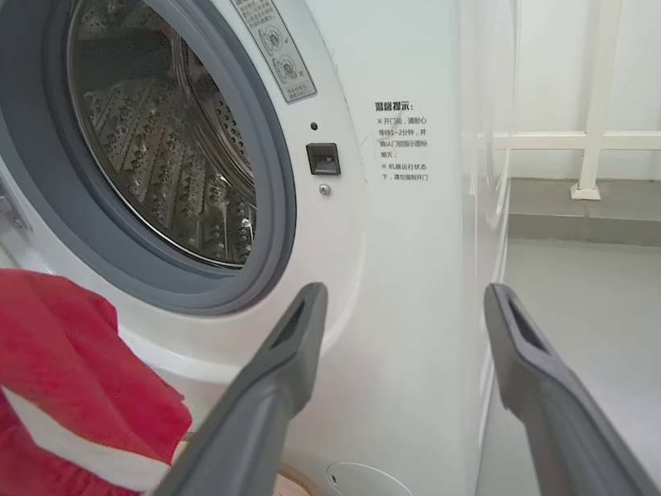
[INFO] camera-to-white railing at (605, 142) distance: 0.85 m
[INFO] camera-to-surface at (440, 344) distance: 0.28 m
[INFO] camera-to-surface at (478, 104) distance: 0.22 m
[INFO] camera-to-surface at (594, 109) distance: 0.81 m
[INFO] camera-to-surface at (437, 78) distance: 0.19 m
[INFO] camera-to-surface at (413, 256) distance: 0.25 m
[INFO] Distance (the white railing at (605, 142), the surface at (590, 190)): 0.12 m
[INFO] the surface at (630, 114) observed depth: 0.86 m
